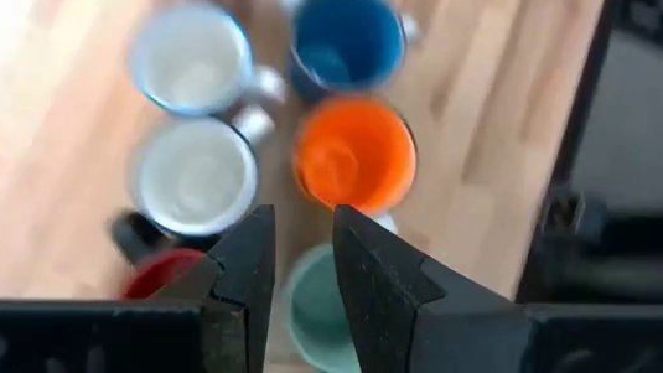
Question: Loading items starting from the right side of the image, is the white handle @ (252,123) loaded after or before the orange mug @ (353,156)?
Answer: after

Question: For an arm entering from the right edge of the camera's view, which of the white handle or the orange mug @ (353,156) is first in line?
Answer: the orange mug

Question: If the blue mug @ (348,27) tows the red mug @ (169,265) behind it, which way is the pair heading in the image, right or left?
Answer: right

